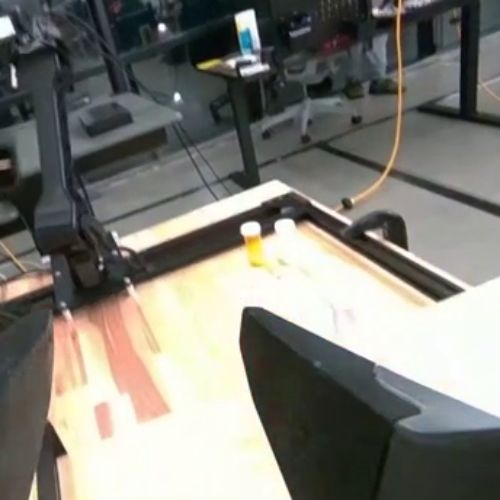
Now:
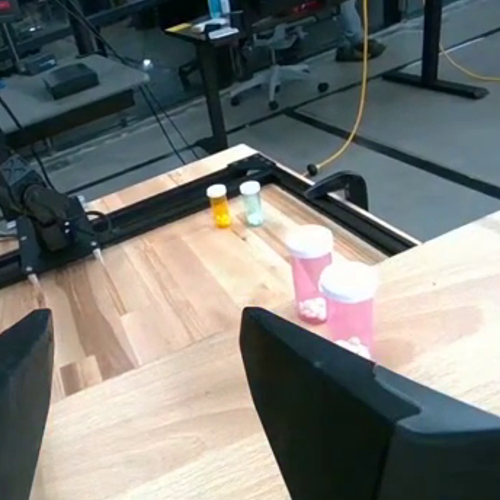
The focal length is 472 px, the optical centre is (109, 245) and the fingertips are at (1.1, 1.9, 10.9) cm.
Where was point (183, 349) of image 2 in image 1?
[221, 394]
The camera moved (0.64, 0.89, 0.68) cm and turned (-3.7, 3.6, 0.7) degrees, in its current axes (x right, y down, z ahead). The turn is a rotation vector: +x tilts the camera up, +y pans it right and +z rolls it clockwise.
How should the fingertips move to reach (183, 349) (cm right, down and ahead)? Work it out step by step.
Same point in image 1: (221, 394)
Lens distortion: small
Corrected for the turn = (221, 394) rotated by (3.7, -3.6, -0.7) degrees = (190, 358)
Shift in y = 358 - 349 = 9 px, too small to triangulate
Depth ~ 31.8 cm
Right of the camera = (x - centre x) * depth / focal length = (183 - 109) * 31.8 / 472 = 5.0 cm
Down from the camera = (y - centre y) * depth / focal length = (349 - 245) * 31.8 / 472 = 7.0 cm
Offset = (right, down, depth) - fingertips = (5.0, 7.0, 31.8) - (1.1, 1.9, 10.9) = (3.9, 5.1, 20.9) cm
Would the fingertips close on that exact spot? no
